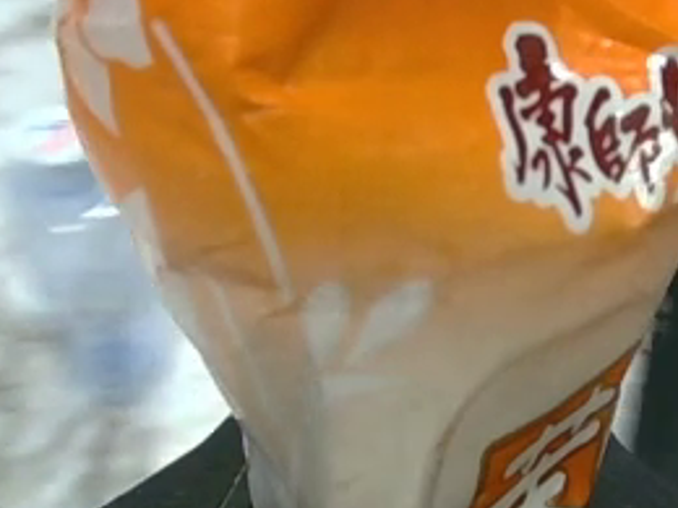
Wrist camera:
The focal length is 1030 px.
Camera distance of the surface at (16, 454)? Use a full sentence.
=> The camera is separated from the surface at (16, 454) by 526 mm.
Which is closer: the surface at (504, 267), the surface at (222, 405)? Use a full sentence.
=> Of the surface at (504, 267) and the surface at (222, 405), nearest the camera position is the surface at (504, 267).
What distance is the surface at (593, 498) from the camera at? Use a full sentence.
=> The surface at (593, 498) sits 91 mm from the camera.
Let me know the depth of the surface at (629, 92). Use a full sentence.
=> The surface at (629, 92) sits 64 mm from the camera.
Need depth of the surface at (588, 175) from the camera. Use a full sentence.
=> In this image, the depth of the surface at (588, 175) is roughly 63 mm.
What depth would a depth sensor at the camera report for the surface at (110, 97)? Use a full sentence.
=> The z-distance from the camera to the surface at (110, 97) is 63 mm.
